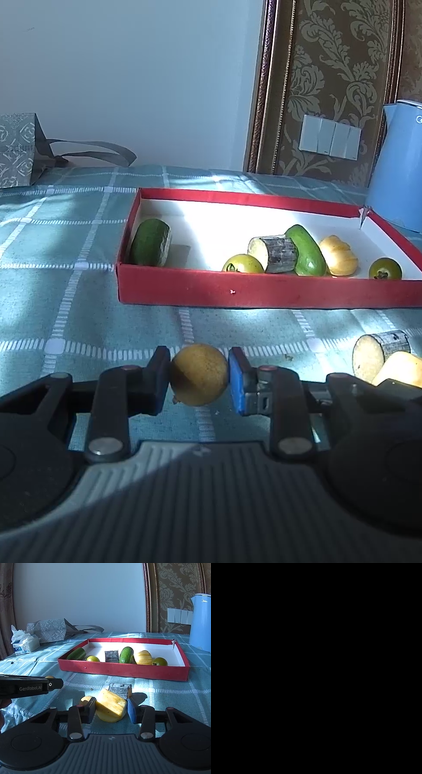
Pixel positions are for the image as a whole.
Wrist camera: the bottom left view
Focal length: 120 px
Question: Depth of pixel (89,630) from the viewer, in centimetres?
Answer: 67.9cm

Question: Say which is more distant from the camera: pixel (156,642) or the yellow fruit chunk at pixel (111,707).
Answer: Pixel (156,642)

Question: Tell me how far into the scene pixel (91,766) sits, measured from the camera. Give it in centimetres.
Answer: 3.7cm

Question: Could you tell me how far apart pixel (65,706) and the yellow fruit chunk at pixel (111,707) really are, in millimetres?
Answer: 103mm

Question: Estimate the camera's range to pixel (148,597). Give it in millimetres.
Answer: 573mm

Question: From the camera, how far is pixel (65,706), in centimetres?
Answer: 19.7cm

